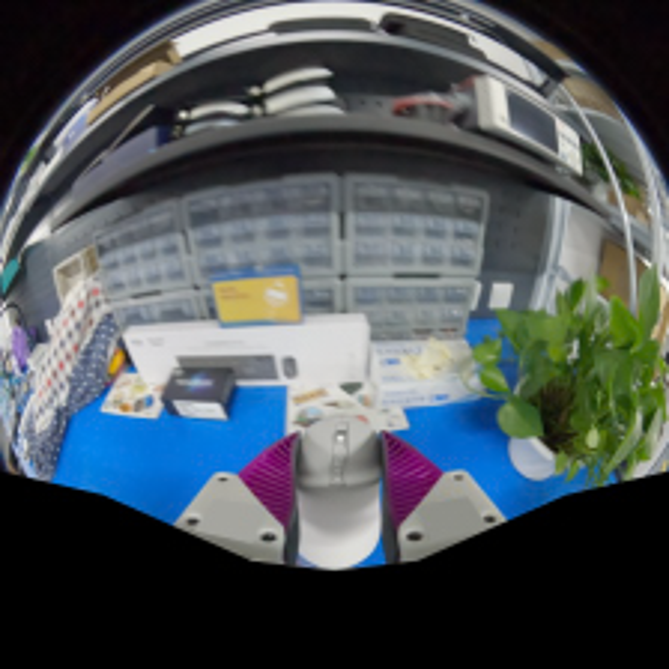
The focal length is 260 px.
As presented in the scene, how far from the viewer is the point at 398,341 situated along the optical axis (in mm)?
522

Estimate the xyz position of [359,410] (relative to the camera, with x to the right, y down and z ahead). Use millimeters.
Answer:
(44, 138, 455)

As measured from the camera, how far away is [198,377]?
0.455m

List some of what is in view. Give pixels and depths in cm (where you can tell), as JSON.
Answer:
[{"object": "green potted plant", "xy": [586, 374]}, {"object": "white computer mouse", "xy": [335, 479]}, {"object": "white box", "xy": [249, 347], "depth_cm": 45.9}, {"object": "small dark box", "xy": [204, 386], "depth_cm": 43.6}]

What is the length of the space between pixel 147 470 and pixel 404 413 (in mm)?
483

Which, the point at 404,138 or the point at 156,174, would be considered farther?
the point at 156,174

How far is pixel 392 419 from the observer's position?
435 mm

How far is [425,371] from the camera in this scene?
431mm

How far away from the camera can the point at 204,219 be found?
386 mm

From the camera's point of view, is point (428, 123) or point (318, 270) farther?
point (318, 270)

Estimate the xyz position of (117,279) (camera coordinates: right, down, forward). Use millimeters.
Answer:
(-500, -125, 430)

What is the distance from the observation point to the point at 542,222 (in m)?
0.540

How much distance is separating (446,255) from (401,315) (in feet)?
0.500

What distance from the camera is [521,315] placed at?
0.302 m

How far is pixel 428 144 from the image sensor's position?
1.007 feet

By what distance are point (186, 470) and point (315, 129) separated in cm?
51.7

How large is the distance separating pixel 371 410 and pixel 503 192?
638 millimetres

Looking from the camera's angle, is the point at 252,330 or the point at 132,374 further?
the point at 132,374
